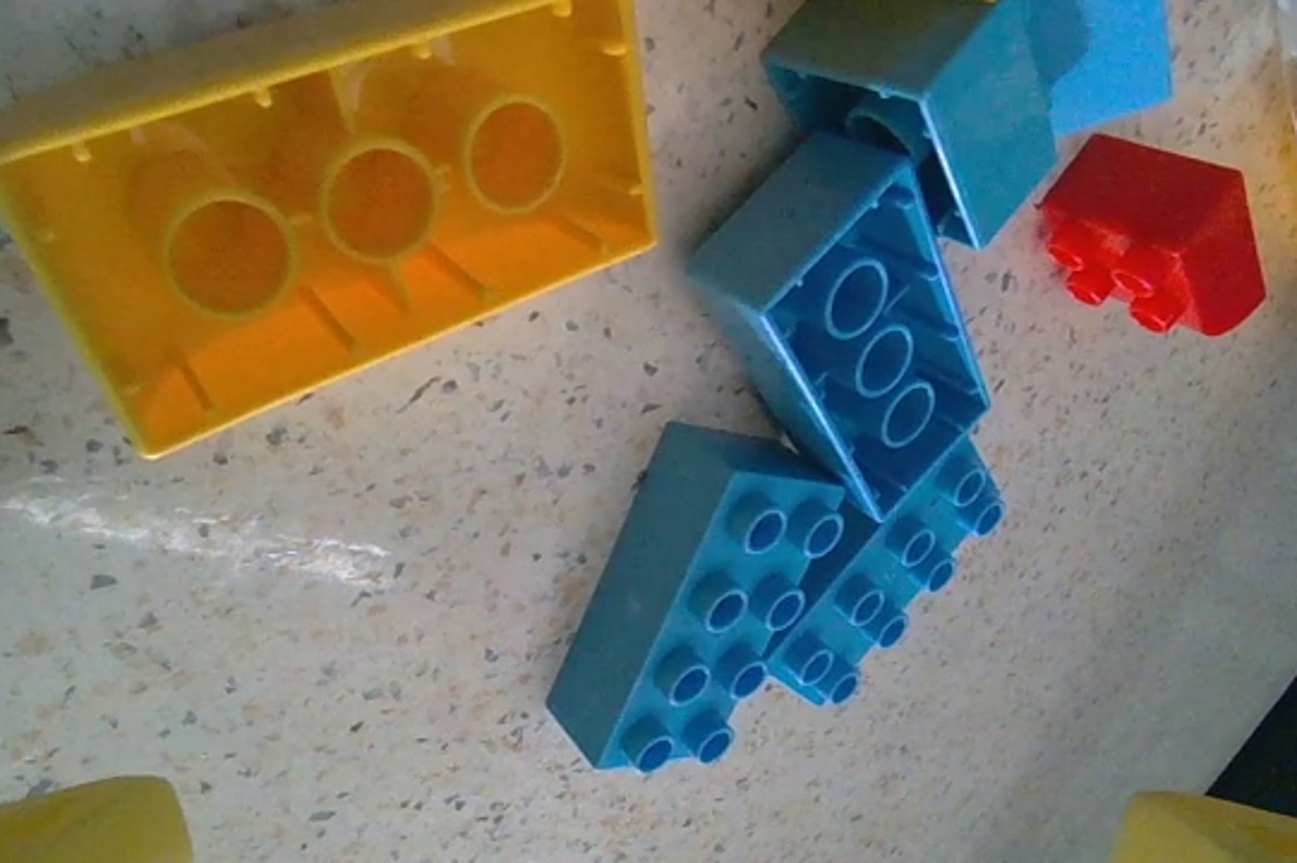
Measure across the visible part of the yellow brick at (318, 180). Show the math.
True size: about 6.3 cm
Endpoints: (48, 295), (637, 45)
Apparent size = sqrt((637 - 48)^2 + (295 - 45)^2) = 640 px
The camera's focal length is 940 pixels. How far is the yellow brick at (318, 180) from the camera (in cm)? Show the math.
Distance = focal length * true size / apparent size = 940 * 6.3 / 640 = 9.3 cm
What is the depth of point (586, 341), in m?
0.146
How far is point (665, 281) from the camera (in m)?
0.149
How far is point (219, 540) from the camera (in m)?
0.128
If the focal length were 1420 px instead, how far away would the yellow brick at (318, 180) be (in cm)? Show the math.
Distance = focal length * true size / apparent size = 1420 * 6.3 / 640 = 14.0 cm
